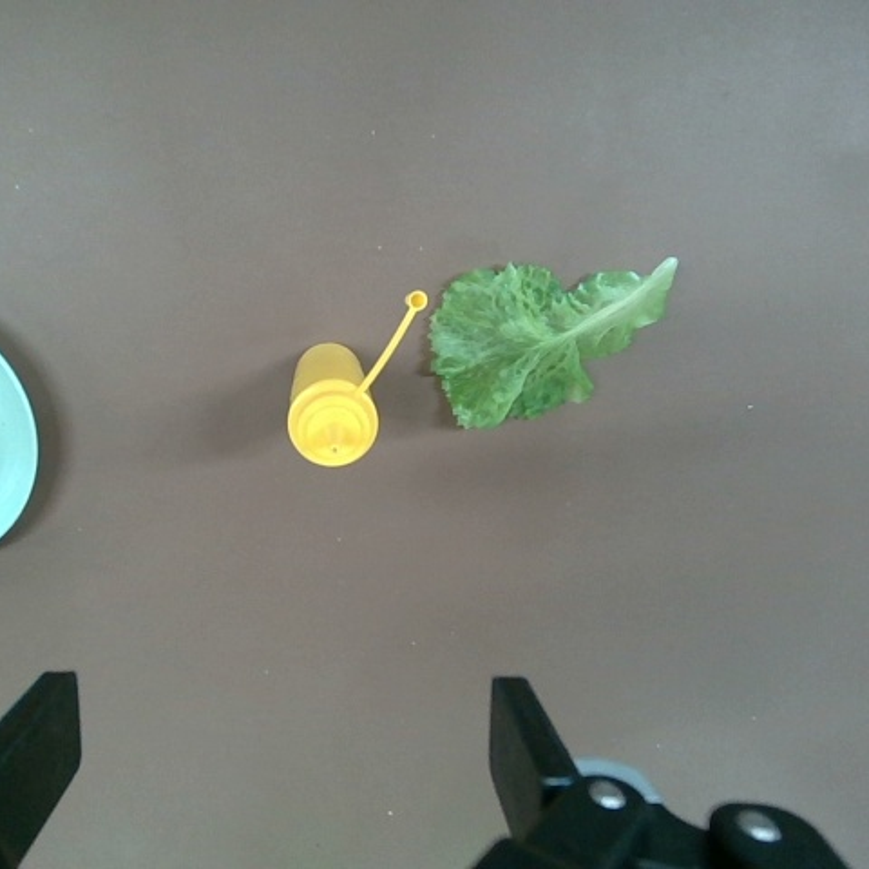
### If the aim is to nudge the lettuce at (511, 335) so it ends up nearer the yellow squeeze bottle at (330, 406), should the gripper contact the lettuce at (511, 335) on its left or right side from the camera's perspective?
right

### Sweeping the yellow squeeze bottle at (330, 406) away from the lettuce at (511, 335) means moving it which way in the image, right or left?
left

